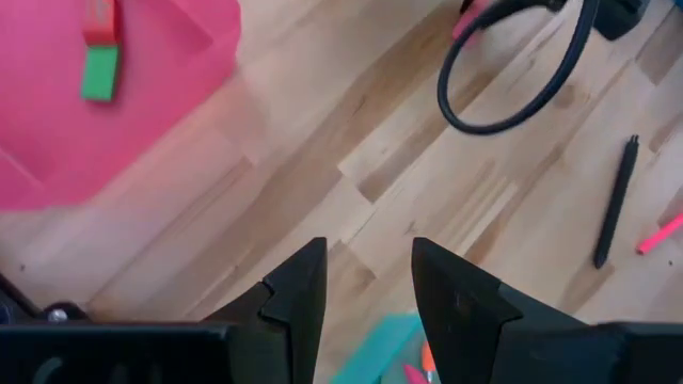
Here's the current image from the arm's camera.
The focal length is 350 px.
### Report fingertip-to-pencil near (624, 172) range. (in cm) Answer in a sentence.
The gap between the jaw tips and the pencil near (624, 172) is about 35.8 centimeters.

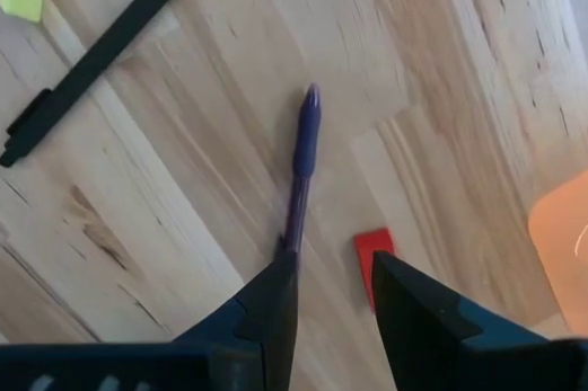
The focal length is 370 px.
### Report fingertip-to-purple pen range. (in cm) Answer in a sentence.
The gap between the jaw tips and the purple pen is about 9.6 centimeters.

